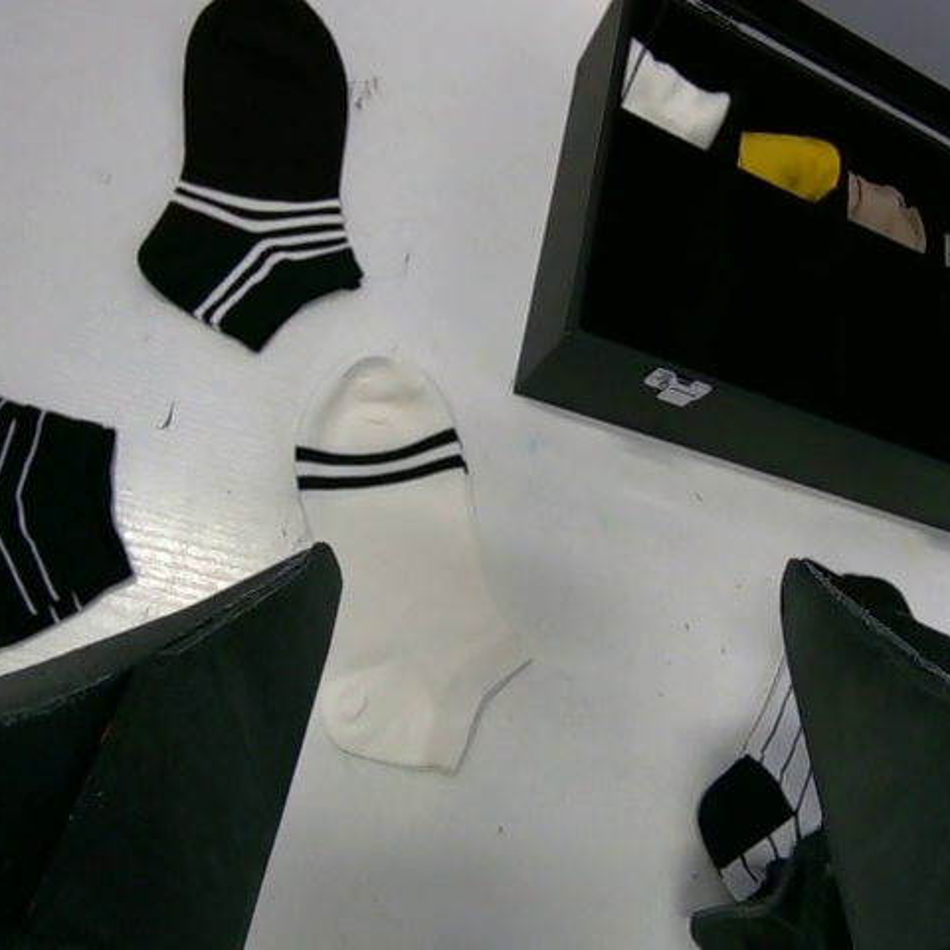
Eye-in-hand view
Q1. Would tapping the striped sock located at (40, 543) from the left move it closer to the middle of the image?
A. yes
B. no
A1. A

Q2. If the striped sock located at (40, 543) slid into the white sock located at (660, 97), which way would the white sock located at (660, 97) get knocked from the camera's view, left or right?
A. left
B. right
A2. B

